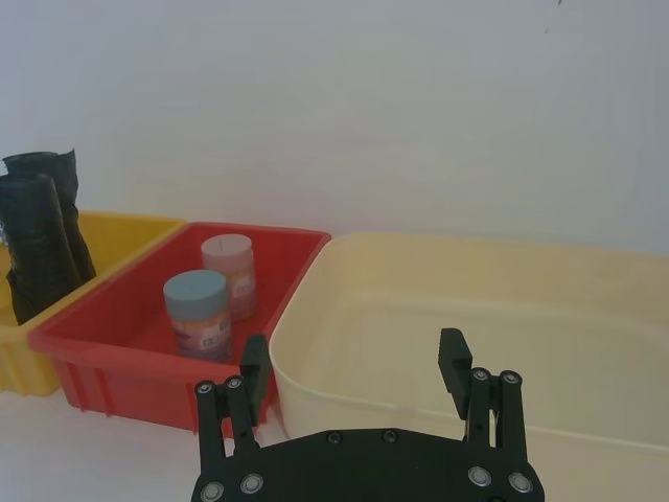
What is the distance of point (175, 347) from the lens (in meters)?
0.384

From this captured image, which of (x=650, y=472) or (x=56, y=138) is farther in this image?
(x=56, y=138)

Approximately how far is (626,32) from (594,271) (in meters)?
0.220

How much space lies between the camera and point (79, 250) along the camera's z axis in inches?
15.51

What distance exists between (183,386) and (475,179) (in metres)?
0.355

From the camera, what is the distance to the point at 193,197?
1.749 ft

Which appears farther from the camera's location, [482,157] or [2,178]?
[482,157]

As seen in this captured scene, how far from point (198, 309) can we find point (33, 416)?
0.153 meters

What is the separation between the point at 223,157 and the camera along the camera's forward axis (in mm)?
502

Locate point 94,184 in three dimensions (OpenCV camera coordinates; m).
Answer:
(-0.329, -0.091, 0.555)

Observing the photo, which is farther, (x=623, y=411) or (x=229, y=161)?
(x=229, y=161)

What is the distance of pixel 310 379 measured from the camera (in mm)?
353

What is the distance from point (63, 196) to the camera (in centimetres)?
36.1

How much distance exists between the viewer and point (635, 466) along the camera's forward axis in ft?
0.611

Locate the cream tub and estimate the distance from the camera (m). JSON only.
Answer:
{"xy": [470, 314], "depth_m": 0.434}

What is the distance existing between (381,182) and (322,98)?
11.3 centimetres

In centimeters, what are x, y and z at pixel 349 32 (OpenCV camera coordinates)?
(1.3, -22.1, 41.4)

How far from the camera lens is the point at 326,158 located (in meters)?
0.477
